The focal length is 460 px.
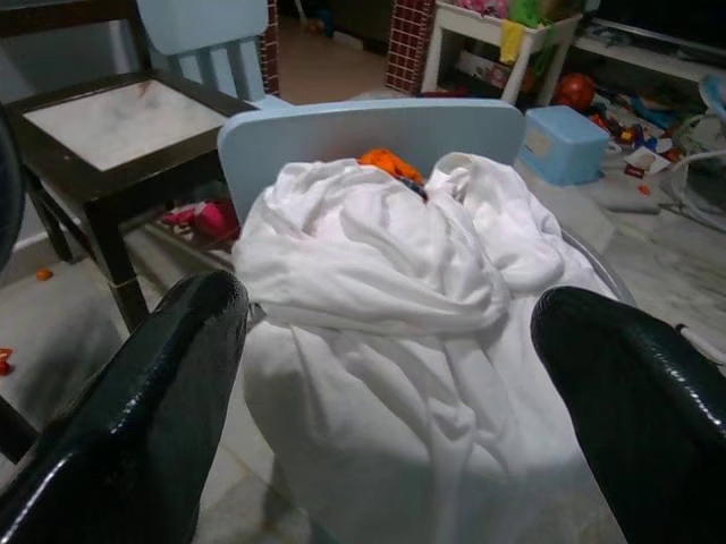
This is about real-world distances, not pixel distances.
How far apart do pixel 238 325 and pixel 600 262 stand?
428mm

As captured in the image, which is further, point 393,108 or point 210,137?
point 210,137

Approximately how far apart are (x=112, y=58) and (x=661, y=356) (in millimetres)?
1254

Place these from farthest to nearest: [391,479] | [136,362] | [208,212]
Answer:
[208,212], [391,479], [136,362]

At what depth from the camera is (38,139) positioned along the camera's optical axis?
787 mm

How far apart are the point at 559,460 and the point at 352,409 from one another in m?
0.132

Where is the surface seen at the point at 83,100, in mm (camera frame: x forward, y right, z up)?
(905, -555, 338)

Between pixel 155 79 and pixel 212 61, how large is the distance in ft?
0.760

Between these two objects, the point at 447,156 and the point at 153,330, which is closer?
the point at 153,330

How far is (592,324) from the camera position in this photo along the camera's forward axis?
0.081 metres

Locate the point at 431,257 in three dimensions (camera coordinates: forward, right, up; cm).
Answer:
(31.9, 4.5, 1.0)

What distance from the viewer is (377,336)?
0.989 ft

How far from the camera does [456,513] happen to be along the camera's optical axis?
28.4 cm

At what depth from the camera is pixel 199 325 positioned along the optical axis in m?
0.074

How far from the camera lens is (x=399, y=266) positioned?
0.315 metres

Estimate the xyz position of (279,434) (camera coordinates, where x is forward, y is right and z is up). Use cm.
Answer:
(31.8, -5.9, -11.2)

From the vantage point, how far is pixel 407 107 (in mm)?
518

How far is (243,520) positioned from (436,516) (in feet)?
2.088

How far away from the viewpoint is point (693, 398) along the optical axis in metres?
0.060

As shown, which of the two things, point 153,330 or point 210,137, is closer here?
point 153,330

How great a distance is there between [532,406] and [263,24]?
1.256 meters

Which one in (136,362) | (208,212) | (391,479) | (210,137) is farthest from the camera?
(208,212)

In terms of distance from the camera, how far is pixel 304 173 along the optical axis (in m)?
0.409
